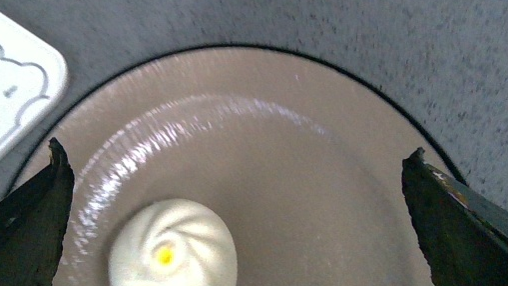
Measured along the approach axis, the fingertips are short of the plate at (262, 136) by 10.6 cm.
In the left-right direction, the plate at (262, 136) is displaced from the claw by 2.9 cm right.
